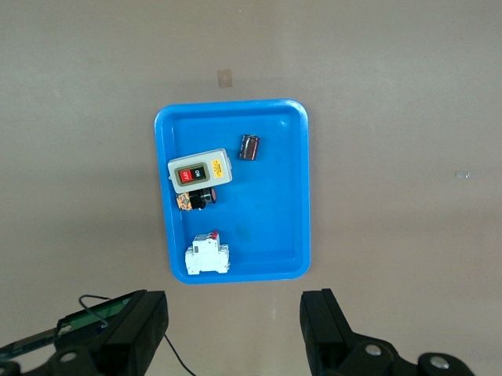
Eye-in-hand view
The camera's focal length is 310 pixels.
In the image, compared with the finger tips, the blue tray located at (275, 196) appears higher.
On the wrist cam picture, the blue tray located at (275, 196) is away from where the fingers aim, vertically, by 0.017 m up.
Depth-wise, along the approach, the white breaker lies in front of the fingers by 0.388 m.
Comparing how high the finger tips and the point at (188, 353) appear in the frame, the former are higher.
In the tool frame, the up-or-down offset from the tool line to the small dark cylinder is 0.104 m up.
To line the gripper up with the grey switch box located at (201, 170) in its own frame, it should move 0.077 m left and 0.067 m up.
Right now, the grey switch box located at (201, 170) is 0.365 m from the gripper tips.
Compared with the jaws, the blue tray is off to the right.
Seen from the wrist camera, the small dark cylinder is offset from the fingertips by 0.005 m right.
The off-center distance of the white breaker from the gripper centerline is 0.073 m left.
